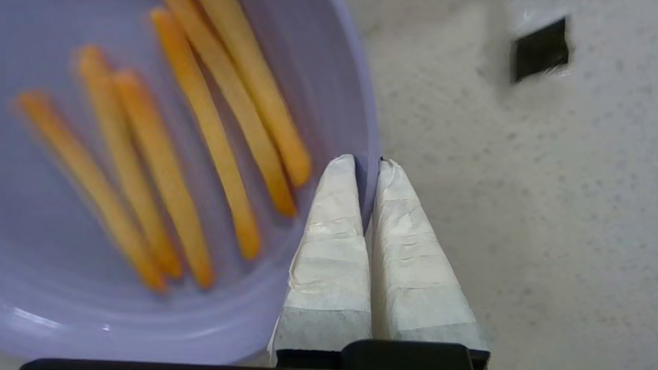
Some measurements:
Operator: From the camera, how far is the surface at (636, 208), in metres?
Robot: That's 0.150m.
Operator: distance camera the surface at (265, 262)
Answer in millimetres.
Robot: Somewhere near 164mm.
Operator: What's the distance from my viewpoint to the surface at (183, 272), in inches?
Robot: About 6.6in.
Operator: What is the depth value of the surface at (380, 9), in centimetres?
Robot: 12.0cm, roughly.
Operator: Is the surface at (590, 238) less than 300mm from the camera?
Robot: yes
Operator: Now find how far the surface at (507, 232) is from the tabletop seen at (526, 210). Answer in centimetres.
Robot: Around 1.3cm, point to point.
